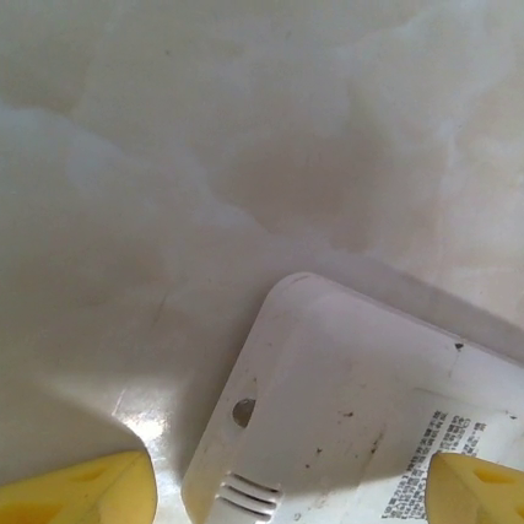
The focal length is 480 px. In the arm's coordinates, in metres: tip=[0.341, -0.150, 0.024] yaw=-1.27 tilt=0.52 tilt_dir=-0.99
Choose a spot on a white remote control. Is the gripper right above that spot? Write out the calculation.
White remote control: at (356, 405)
Spot straight below the gripper: (289, 474)
Gap right in the image ≈ 0.010 m
Gap up in the image ≈ 0.017 m
Image right, in the arm's axes = (cos(yaw), sin(yaw)) = (cos(-1.27), sin(-1.27)) = (0.296, -0.955)
Image up, in the arm's axes = (-sin(yaw), cos(yaw)) = (0.955, 0.296)
Move = gap right × image right + gap up × image up = 0.010 × (0.296, -0.955) + 0.017 × (0.955, 0.296) = (0.019, -0.005) m
Target = tip + move = (0.341, -0.150) + (0.019, -0.005) = (0.360, -0.155) m
Length of the move = √(0.019² + (-0.005)²) = 0.01965 m
Lined up (within 0.02 m)? 0.01965 < 0.02, so yes
